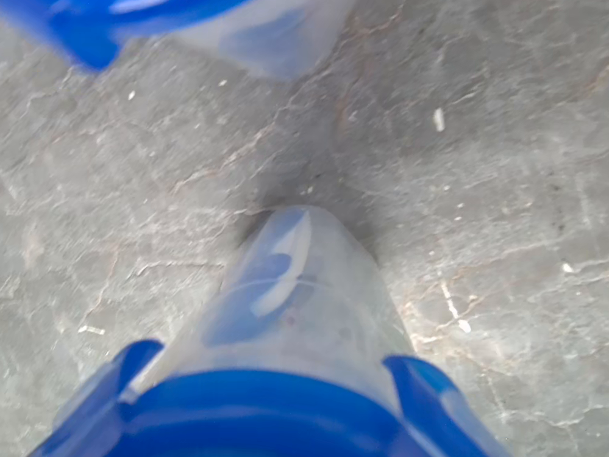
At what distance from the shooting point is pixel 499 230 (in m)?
0.191

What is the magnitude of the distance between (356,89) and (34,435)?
0.872 feet

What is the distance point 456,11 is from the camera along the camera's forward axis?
0.568ft

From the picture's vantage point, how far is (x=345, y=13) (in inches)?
6.95

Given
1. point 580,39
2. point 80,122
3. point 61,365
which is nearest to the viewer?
point 580,39

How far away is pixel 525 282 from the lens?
19.4 centimetres

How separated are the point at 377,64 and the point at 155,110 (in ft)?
0.347

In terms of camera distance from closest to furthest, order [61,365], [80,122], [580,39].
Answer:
[580,39] → [80,122] → [61,365]

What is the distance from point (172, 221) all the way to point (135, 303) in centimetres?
4.9

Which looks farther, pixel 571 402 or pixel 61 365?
pixel 61 365

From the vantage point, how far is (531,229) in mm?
189

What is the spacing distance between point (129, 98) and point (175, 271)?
84mm

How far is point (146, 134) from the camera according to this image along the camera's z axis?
19.5cm

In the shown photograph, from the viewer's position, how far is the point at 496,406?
0.208m

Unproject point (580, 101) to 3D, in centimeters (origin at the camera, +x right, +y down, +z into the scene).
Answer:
(11.1, -4.8, 17.7)

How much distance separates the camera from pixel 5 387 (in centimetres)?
23.5

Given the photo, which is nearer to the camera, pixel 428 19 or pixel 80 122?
pixel 428 19

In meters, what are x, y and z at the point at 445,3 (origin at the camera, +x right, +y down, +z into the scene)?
(0.057, -0.087, 0.173)

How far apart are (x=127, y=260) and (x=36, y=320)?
0.070 meters

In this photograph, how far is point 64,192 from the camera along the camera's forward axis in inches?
8.09

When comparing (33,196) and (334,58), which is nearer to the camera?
(334,58)

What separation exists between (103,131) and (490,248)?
19.2 cm

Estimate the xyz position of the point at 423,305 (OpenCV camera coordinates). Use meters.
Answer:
(0.055, 0.033, 0.201)
